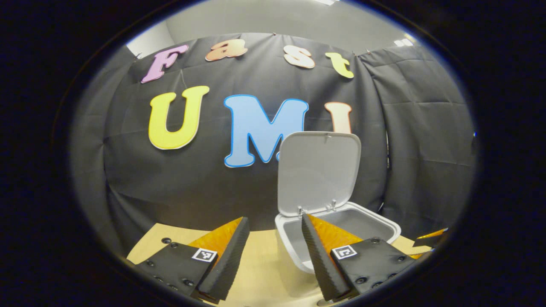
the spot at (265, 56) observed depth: 21.6 in
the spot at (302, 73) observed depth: 23.4 in
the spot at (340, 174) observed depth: 11.8 in
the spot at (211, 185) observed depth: 20.8 in
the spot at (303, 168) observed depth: 10.8 in
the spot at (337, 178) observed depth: 11.8 in
